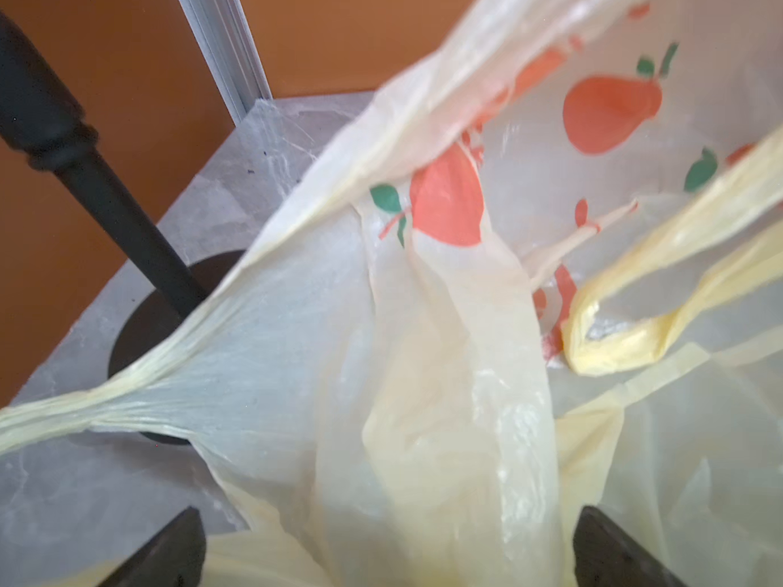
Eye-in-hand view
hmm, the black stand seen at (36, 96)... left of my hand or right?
To bring the tool in line with the black stand seen at (36, 96), nudge it left.
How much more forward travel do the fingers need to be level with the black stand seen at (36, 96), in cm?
Only counting the approach direction, the black stand seen at (36, 96) is forward of the fingertip plane by 6.8 centimeters.
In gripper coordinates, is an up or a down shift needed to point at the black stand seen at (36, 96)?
For pointing at the black stand seen at (36, 96), the required vertical shift in the tool frame is up.
